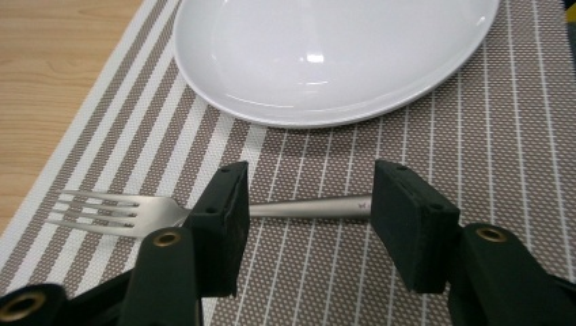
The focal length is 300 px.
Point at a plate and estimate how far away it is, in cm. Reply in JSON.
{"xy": [326, 55], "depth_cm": 18.6}
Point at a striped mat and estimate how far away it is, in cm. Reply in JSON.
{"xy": [516, 122], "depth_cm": 14.5}
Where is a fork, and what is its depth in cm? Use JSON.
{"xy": [128, 211], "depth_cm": 16.4}
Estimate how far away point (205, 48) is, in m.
0.20
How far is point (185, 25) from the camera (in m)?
0.20
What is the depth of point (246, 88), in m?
0.18
